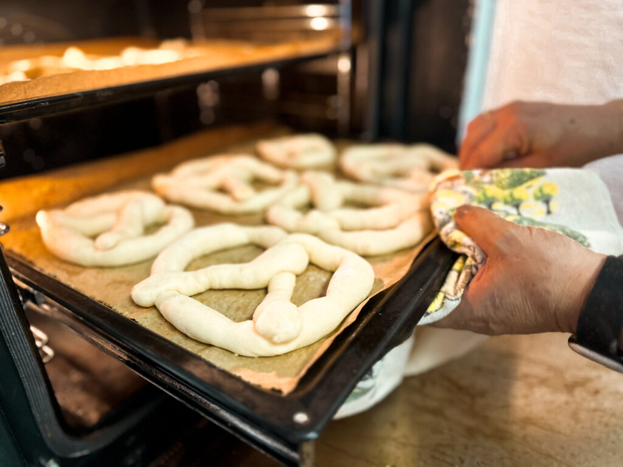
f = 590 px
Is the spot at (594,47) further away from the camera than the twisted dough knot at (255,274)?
Yes
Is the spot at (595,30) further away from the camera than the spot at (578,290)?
Yes
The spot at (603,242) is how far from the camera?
394 mm from the camera.
